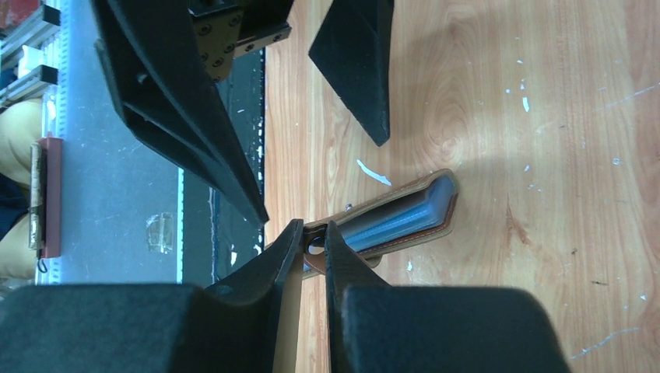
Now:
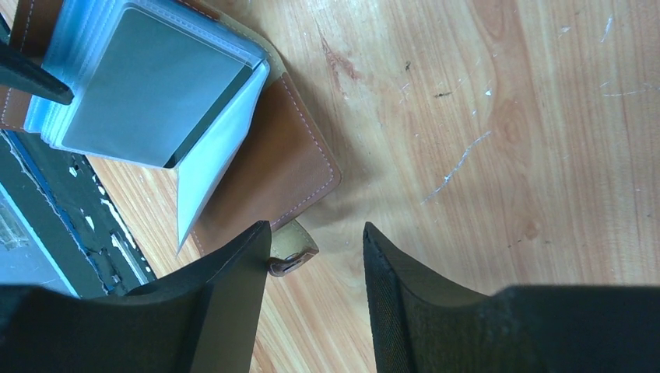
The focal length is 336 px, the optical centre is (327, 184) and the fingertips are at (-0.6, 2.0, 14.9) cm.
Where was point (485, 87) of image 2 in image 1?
[641, 292]
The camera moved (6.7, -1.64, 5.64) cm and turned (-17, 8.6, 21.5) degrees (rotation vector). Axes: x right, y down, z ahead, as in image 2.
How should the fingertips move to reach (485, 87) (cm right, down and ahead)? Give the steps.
Match in image 1: (641, 292)
Lens distortion: small
Corrected for the turn = (641, 292) rotated by (17, -8.6, -21.5) degrees = (556, 86)
Disparity in x = 556 - 485 = 71 px
Pixels from centre = 556 - 327 = 229 px
Depth = (focal length · move right - pixels from centre · move ahead) / disparity = (336 · 6.7 - 229 · 5.64) / 71 = (2251.2 - 1291.56) / 71 = 959.64 / 71 = 13.5 cm
Right of the camera = (x - centre x) · depth / focal length = (485 - 327) · 13.5 / 336 = 6.3 cm
Down from the camera = (y - centre y) · depth / focal length = (87 - 184) · 13.5 / 336 = -3.9 cm
Offset = (right, down, depth) - fingertips = (6.3, -3.9, 13.5) - (-0.6, 2.0, 14.9) = (6.9, -5.9, -1.4) cm
Is that point where the fingertips would close? no
